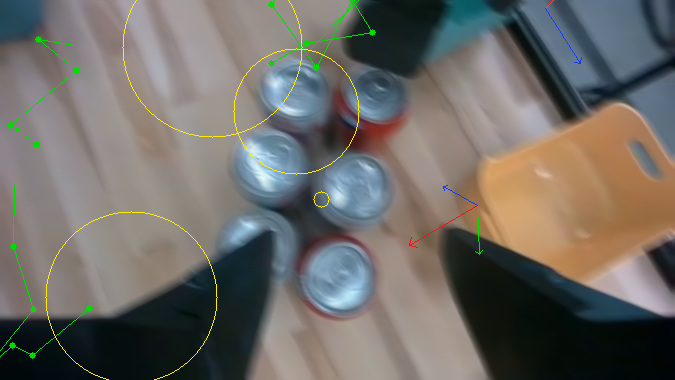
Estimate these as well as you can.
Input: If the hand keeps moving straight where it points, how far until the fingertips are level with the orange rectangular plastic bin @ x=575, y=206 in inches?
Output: 11.1
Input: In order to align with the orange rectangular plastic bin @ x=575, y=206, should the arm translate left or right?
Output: right
